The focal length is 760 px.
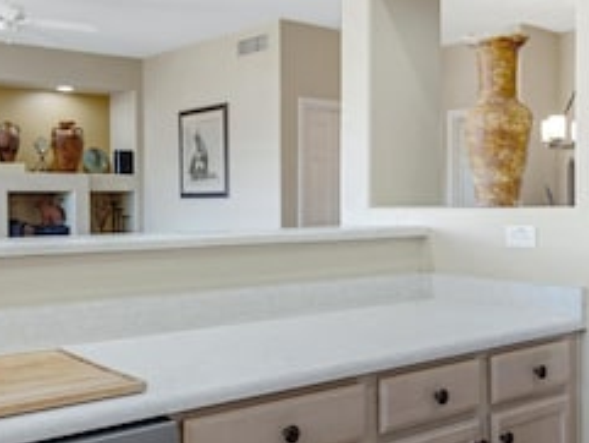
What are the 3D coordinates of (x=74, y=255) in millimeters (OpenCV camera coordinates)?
(-592, 91, 2022)

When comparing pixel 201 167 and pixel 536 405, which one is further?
pixel 201 167

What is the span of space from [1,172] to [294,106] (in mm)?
3014

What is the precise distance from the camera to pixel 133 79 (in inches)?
320

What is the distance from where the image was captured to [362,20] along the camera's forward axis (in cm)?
307

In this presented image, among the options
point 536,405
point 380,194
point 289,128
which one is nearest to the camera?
point 536,405

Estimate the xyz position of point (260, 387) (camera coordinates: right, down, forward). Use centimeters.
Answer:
(-7, 35, 161)

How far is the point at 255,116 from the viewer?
6881 millimetres

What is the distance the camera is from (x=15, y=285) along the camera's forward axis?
1926 mm

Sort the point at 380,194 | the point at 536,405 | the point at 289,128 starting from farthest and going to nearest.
1. the point at 289,128
2. the point at 380,194
3. the point at 536,405

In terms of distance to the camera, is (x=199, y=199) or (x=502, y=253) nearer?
(x=502, y=253)

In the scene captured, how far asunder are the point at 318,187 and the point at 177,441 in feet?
18.5

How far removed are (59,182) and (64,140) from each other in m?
0.77

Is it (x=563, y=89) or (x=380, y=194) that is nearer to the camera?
(x=380, y=194)

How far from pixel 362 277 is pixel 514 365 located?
2.21 feet

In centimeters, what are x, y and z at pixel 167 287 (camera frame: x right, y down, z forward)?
(-37, 19, 220)

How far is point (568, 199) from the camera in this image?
7608 mm

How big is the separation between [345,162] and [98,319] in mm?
1422

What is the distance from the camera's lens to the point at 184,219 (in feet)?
25.6

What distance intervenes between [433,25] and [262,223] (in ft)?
12.9

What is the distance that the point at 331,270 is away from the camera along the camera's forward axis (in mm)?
2589

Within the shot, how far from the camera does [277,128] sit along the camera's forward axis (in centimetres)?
668

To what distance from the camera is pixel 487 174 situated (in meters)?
2.92
